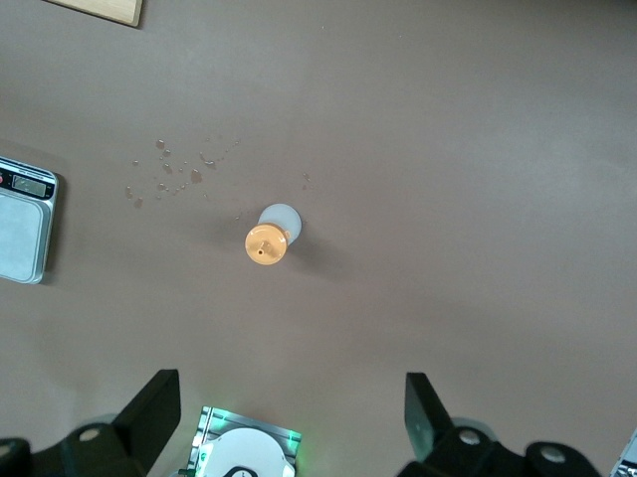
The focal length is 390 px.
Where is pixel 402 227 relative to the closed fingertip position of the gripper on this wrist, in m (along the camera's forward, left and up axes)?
(0.477, -0.147, 0.081)

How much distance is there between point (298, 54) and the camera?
0.594 m

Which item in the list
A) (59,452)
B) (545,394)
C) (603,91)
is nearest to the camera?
(59,452)

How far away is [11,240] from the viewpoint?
0.637 m

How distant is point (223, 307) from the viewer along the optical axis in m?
0.684

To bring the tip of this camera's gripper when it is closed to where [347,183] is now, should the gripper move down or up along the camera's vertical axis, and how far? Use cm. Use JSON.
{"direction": "up", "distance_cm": 15.3}

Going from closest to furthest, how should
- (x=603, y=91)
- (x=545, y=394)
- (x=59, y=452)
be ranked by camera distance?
(x=59, y=452)
(x=603, y=91)
(x=545, y=394)

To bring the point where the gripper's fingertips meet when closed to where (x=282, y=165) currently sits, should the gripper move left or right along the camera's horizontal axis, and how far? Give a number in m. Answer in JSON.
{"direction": "left", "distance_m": 0.052}

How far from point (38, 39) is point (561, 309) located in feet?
3.181

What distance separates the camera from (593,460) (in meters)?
0.713

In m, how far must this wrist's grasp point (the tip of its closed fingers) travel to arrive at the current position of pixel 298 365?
0.563

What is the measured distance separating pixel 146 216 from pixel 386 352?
48.2 centimetres

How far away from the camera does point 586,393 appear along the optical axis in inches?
27.01

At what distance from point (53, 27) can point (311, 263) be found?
0.556 meters

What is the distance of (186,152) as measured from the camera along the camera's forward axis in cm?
63.2

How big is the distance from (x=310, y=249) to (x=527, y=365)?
1.438ft

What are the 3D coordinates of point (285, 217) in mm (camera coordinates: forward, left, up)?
(598, 55, 36)

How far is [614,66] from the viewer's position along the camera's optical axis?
0.578 m

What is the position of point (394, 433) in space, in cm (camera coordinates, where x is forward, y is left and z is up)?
(72.0, -13.9, -36.5)

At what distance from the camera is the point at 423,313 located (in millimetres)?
670

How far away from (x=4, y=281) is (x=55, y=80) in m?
0.371

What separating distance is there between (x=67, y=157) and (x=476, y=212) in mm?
688

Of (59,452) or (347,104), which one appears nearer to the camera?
(59,452)

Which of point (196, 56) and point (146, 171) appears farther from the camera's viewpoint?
point (146, 171)

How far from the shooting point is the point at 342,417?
718 millimetres

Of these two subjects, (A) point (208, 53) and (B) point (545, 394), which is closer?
(A) point (208, 53)

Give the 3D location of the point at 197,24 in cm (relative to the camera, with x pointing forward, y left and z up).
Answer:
(59.2, 19.1, 33.5)
